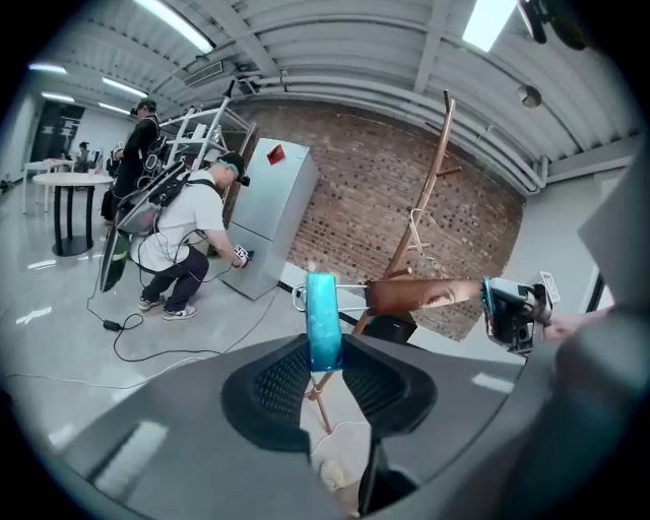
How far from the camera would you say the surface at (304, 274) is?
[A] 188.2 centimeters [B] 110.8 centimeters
A
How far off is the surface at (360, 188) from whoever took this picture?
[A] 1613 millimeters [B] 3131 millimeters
A
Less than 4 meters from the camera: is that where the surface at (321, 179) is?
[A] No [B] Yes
B
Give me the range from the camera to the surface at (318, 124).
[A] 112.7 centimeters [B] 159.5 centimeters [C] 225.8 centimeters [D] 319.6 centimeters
B
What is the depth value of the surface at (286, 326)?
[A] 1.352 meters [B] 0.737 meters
A
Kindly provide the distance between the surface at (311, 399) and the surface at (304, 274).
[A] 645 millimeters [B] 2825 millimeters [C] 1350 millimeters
C
